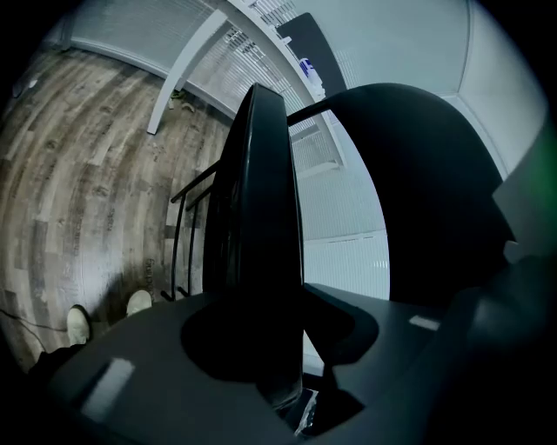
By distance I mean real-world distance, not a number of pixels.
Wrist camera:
straight-line distance point 315,117 to point 362,258 = 0.985 m
camera depth of point 366,224 = 0.881 m
range point 317,128 to point 363,185 = 0.792 m
depth separation point 363,185 to point 311,201 = 0.260 m
point 317,128 camera distance = 1.186 m
